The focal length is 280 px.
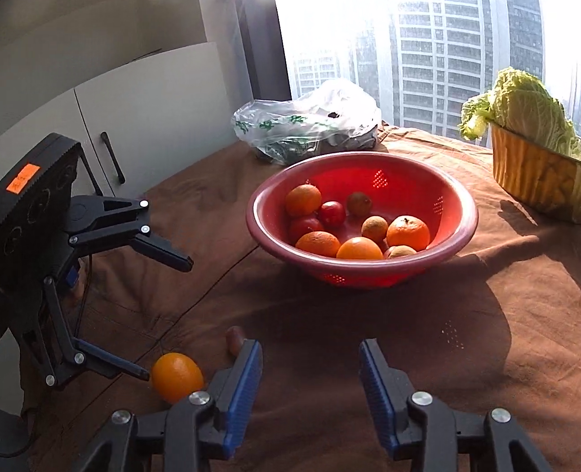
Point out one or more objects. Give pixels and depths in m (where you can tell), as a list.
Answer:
- plastic bag [308,122]: 0.403 m
- small reddish fruit [234,339]: 0.179 m
- gold foil tub [547,180]
- red colander [457,198]: 0.205 m
- cabbage [529,104]

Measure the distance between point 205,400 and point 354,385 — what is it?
4.17 inches

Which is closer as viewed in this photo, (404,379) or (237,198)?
(404,379)

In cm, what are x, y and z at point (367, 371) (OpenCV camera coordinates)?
(3.0, 5.3, 9.5)

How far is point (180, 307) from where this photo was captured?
227 millimetres

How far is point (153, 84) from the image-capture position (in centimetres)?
52.3

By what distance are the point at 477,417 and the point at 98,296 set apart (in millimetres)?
359

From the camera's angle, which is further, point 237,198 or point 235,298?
point 237,198

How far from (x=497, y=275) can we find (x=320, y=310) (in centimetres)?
16.4

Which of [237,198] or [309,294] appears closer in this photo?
[309,294]

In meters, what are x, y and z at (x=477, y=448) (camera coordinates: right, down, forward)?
(0.057, 0.062, 0.049)

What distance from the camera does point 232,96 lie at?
70.5 cm

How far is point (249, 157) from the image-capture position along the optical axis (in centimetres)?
51.0

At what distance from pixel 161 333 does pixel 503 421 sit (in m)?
0.238

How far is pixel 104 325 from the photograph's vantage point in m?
0.227

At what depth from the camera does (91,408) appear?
151 mm

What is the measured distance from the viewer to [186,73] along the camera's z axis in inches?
22.65

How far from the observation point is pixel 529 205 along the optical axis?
0.270 meters
